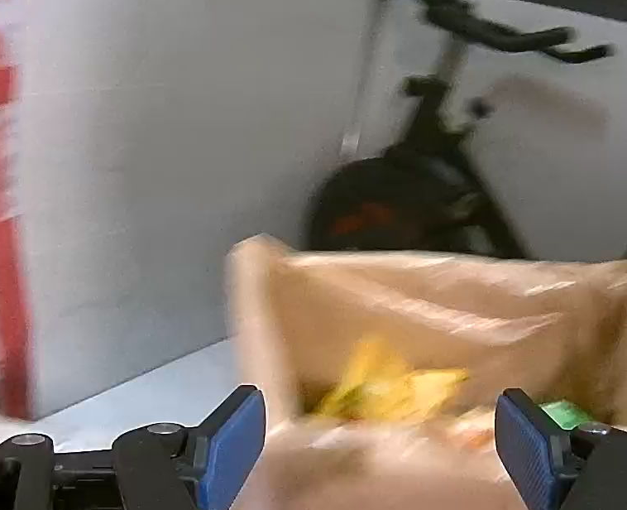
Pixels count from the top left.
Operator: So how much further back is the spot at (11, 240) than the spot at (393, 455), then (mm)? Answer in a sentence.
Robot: Measured from the camera, the spot at (11, 240) sits behind the spot at (393, 455) by 543mm.
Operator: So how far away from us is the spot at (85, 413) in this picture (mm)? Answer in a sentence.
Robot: The estimated depth of the spot at (85, 413) from the camera is 1304mm.
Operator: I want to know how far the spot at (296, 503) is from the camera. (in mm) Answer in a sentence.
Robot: Along the camera's viewing axis, the spot at (296, 503) is 197mm out.
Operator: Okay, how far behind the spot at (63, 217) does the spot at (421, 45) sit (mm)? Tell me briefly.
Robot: Depth-wise, the spot at (421, 45) exceeds the spot at (63, 217) by 532mm.
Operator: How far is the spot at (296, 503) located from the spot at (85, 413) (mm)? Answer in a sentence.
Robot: The spot at (296, 503) and the spot at (85, 413) sit about 1250mm from each other.
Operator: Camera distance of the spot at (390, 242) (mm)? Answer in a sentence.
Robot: The picture puts the spot at (390, 242) at a depth of 1483mm.
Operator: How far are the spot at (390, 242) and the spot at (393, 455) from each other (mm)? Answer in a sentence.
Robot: As the crow flies, the spot at (390, 242) to the spot at (393, 455) is 1300mm.
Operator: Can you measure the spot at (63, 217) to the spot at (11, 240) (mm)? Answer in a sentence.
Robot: The segment joining the spot at (63, 217) and the spot at (11, 240) has a length of 416mm.
